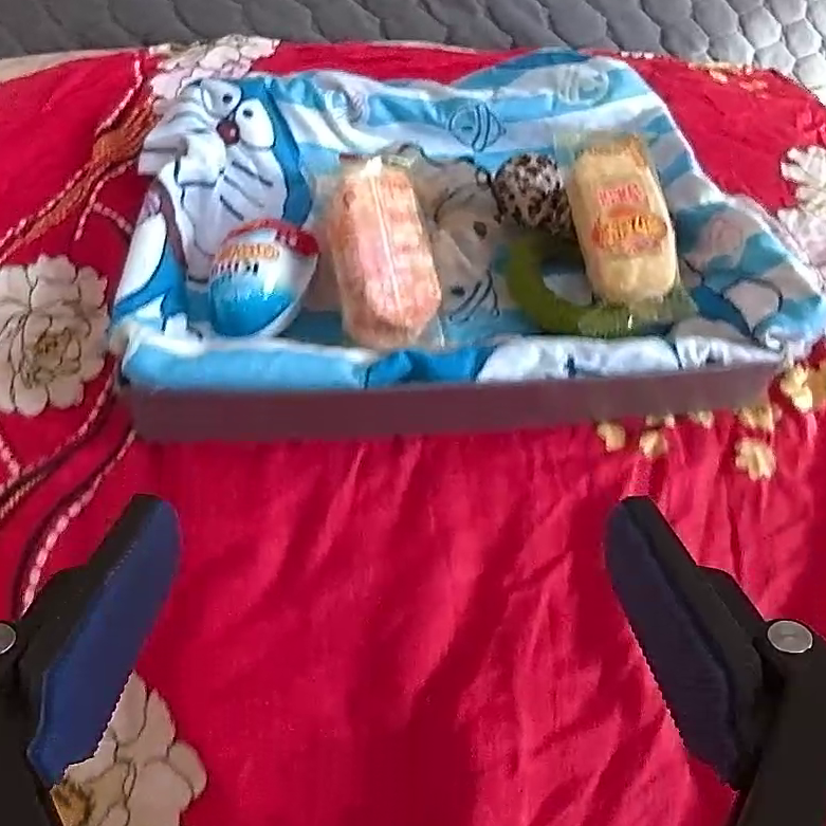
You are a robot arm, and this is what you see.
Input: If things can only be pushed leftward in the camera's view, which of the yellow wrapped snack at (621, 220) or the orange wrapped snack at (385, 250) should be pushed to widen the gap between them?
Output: the orange wrapped snack
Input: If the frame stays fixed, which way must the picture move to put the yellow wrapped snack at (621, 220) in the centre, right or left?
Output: left
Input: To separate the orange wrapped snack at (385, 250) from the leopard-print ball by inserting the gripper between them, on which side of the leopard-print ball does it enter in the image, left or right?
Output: left
